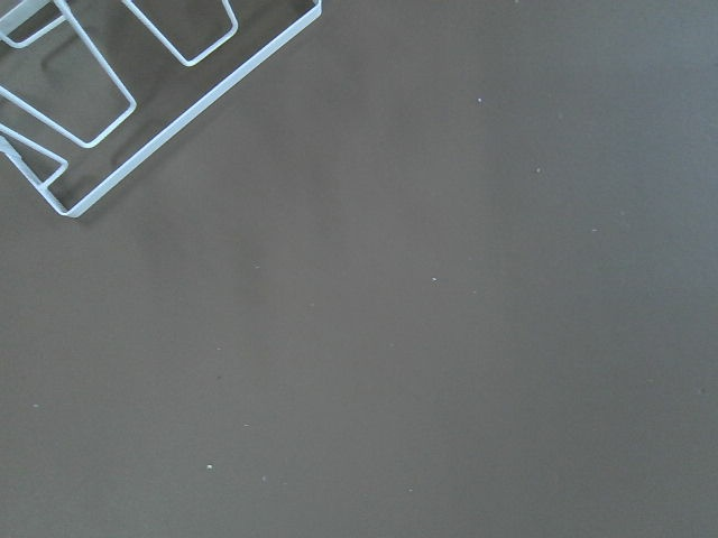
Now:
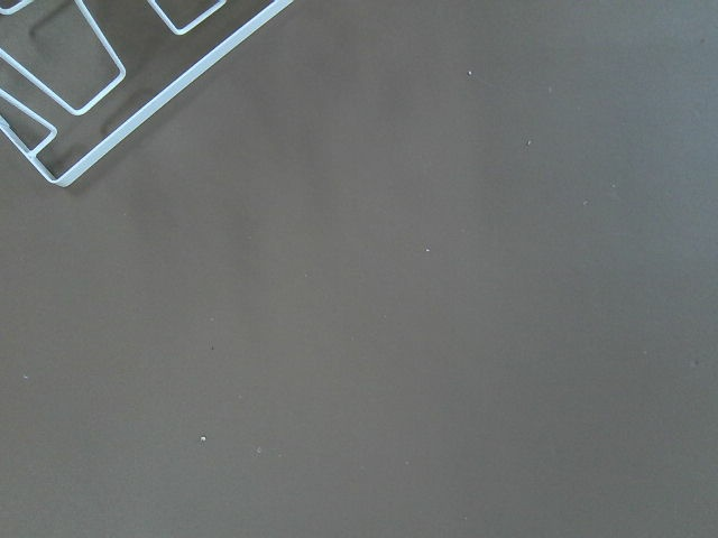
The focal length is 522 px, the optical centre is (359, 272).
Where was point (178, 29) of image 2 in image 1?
[188, 61]
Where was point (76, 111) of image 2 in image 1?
[86, 144]
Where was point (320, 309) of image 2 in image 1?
[328, 339]
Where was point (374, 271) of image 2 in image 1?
[381, 301]
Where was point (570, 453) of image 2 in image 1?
[579, 484]
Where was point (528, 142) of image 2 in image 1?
[538, 170]
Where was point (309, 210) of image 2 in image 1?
[316, 239]
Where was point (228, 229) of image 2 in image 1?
[236, 259]
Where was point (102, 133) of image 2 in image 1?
[113, 165]
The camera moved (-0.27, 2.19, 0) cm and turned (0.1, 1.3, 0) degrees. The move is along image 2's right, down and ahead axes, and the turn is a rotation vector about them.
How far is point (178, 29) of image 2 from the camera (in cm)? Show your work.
Same point in image 1: (188, 61)
Lens distortion: small
Corrected for the turn = (188, 61) rotated by (-0.1, -1.3, 0) degrees = (175, 60)
Parallax in y = 60 − 29 = 31 px
Pixels from centre = 60 − 272 = -212 px
Depth = (focal length × move down − pixels from centre × move ahead) ÷ parallax = (522 × 2.19 − (-212) × 0) ÷ 31 = (1143.18 − 0) ÷ 31 = 1143.18 ÷ 31 = 36.9 cm
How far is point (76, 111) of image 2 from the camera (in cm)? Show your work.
Same point in image 1: (86, 144)
Lens distortion: small
Corrected for the turn = (86, 144) rotated by (-0.1, -1.3, 0) degrees = (71, 143)
Parallax in y = 143 − 111 = 32 px
Pixels from centre = 143 − 272 = -129 px
Depth = (focal length × move down − pixels from centre × move ahead) ÷ parallax = (522 × 2.19 − (-129) × 0) ÷ 32 = (1143.18 − 0) ÷ 32 = 1143.18 ÷ 32 = 35.7 cm
